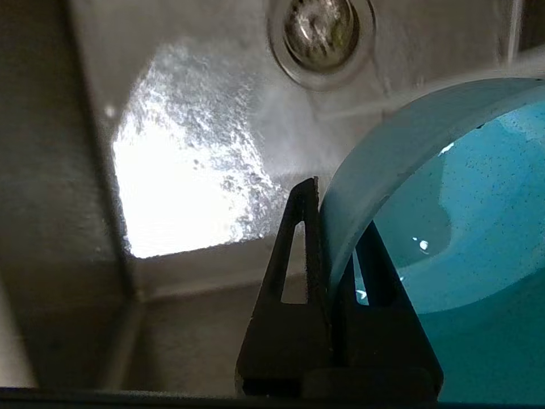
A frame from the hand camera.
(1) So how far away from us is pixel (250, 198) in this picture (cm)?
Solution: 42.4 centimetres
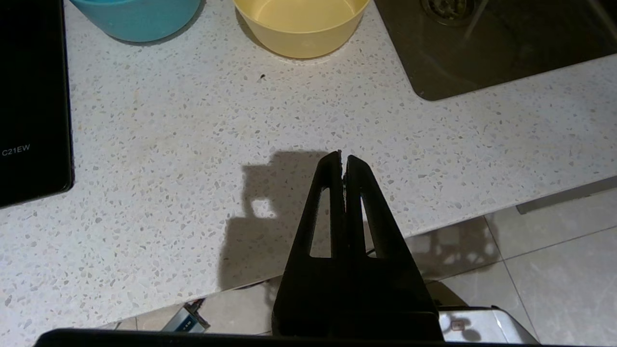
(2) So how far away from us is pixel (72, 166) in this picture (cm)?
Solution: 25.3 centimetres
